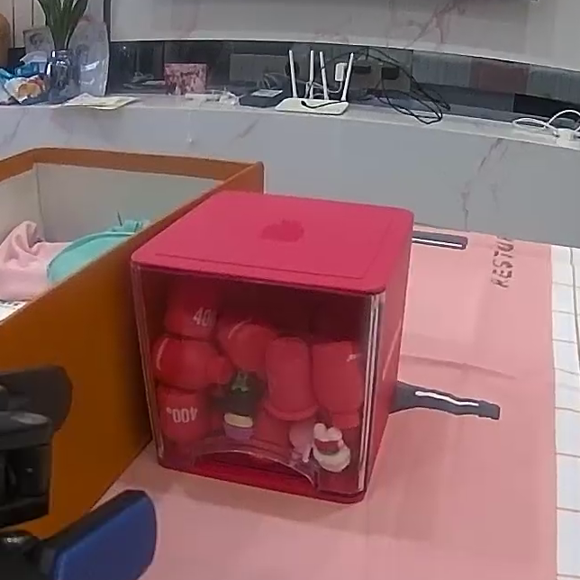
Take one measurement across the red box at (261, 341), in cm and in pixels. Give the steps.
Actual size ≈ 15.8 cm
Edge pixels: (245, 482), (278, 195)
Apparent size = √((278 − 245)² + (482 − 195)²) = 289 px
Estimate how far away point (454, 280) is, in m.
0.576
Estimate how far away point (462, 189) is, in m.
1.806
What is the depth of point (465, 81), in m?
1.928
